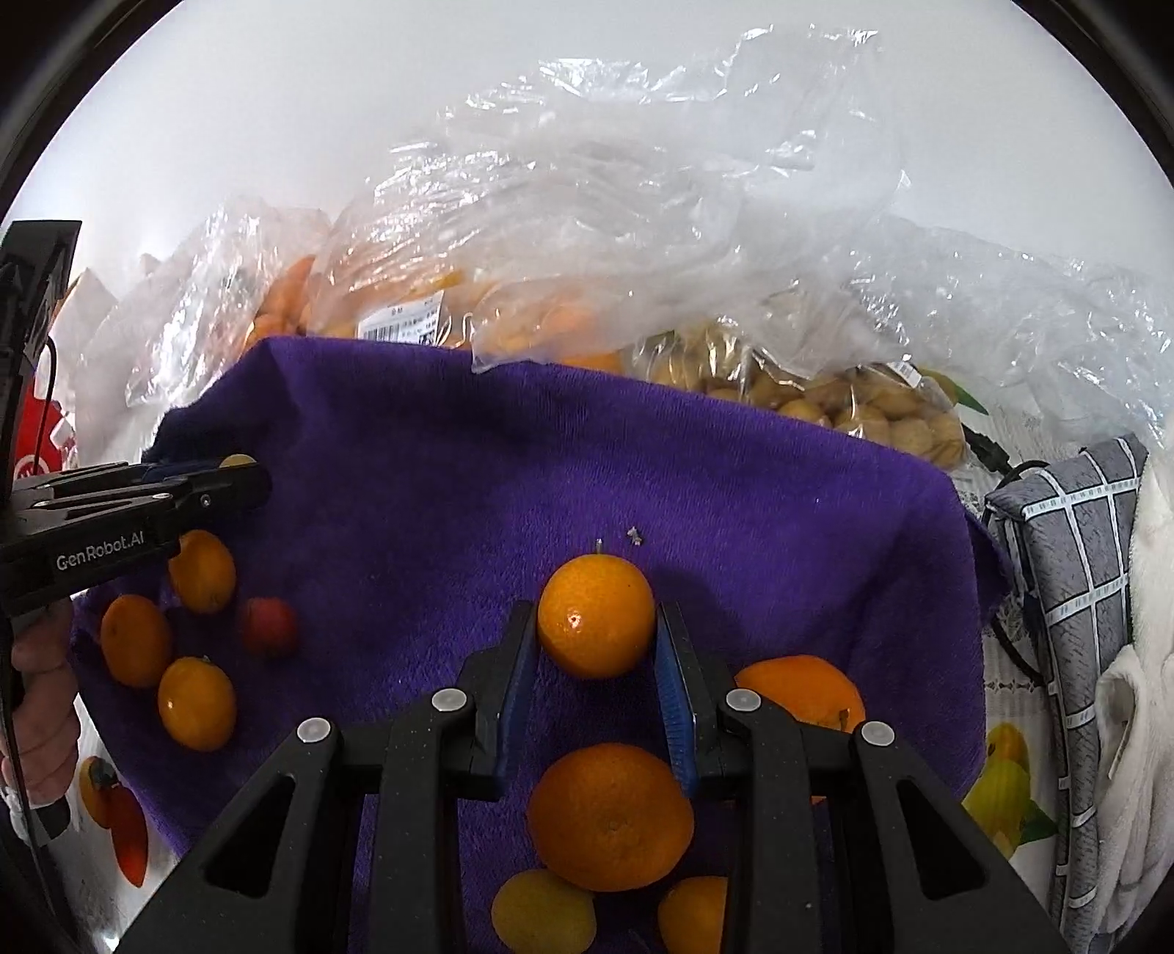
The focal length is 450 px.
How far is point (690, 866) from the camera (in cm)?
9.0
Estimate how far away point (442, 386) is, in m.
0.168
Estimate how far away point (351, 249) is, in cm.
17.7
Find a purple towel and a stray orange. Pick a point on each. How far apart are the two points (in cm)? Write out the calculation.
Purple towel: pixel (430, 488), depth ~ 16.6 cm
Stray orange: pixel (596, 607), depth ~ 10.4 cm
Offset across the image ~ 7.1 cm
Depth offset = 16.6 - 10.4 = 6.2 cm
Total distance = sqrt(offset across the image**2 + depth offset**2) = sqrt(7.1**2 + 6.2**2) = 9.4 cm
